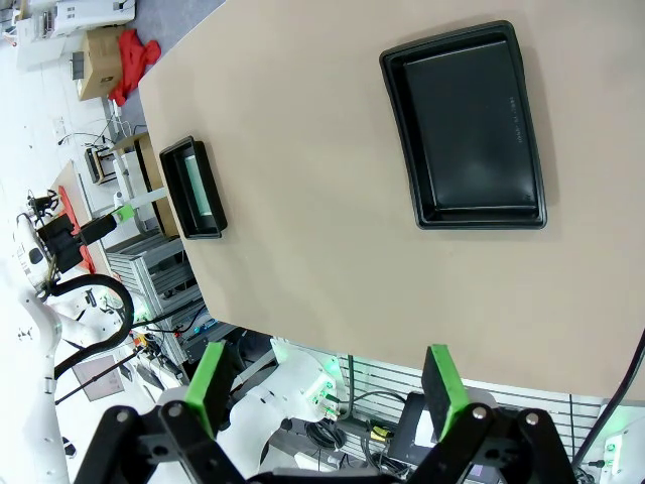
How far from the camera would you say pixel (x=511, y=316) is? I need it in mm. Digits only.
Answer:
371
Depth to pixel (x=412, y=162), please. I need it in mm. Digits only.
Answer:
353
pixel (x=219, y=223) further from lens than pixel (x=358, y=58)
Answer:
yes
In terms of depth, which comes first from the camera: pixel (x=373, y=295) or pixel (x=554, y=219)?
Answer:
pixel (x=554, y=219)
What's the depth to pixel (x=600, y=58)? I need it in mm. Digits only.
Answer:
213
